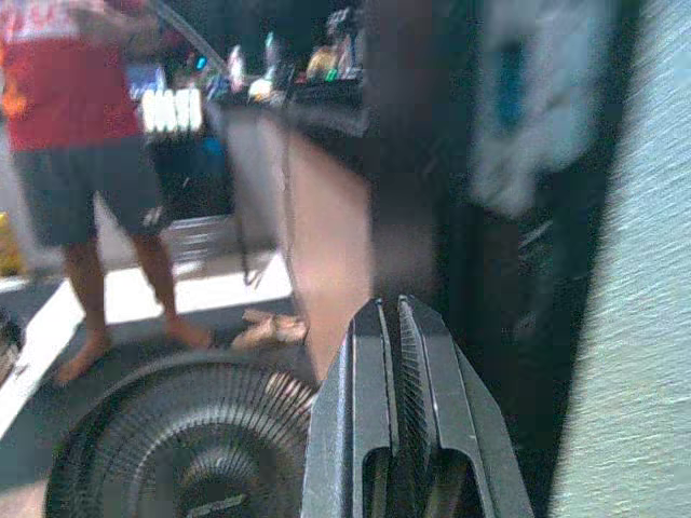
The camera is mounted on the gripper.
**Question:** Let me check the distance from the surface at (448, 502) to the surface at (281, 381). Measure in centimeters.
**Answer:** 39.1

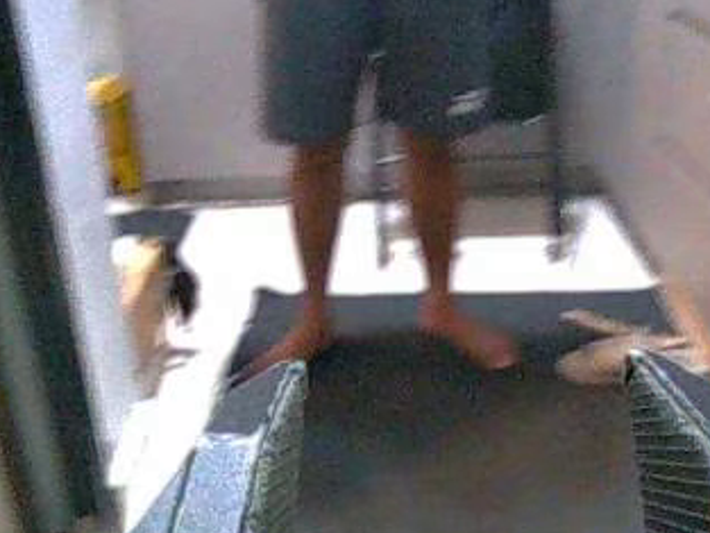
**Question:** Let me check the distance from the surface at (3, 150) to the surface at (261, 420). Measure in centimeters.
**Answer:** 102.5

